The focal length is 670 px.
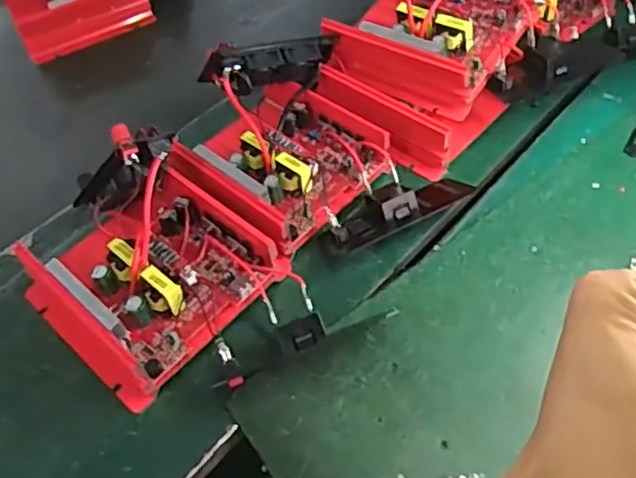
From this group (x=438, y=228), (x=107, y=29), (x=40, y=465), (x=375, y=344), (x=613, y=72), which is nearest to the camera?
(x=40, y=465)

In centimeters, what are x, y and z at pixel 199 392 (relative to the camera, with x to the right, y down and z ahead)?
(-8.8, 11.1, 50.8)

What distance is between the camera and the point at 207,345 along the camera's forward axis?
0.529 metres

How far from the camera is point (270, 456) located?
0.484m

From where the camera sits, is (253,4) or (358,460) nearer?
(358,460)

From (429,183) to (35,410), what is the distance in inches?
14.89

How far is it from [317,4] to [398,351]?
563 mm

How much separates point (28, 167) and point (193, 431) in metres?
0.614

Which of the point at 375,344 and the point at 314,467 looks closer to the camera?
the point at 314,467

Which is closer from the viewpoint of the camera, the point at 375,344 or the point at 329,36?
the point at 375,344

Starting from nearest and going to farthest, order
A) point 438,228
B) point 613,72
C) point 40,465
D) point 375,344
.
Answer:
point 40,465 < point 375,344 < point 438,228 < point 613,72

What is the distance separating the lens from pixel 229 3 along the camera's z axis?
888 mm

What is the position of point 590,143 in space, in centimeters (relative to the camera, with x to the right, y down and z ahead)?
(26.7, -9.4, 64.5)

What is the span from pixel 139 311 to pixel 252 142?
18.6cm

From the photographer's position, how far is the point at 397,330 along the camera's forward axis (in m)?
0.538

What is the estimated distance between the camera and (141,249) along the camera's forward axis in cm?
53.8

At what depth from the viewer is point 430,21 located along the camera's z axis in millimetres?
633

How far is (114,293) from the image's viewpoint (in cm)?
55.5

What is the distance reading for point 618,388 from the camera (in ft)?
0.749

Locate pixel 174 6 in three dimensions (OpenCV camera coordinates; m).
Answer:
(-0.191, -0.311, 0.861)

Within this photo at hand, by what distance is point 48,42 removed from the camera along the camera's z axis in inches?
30.99

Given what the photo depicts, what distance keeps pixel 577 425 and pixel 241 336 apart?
344mm

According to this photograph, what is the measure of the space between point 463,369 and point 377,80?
29.5 centimetres
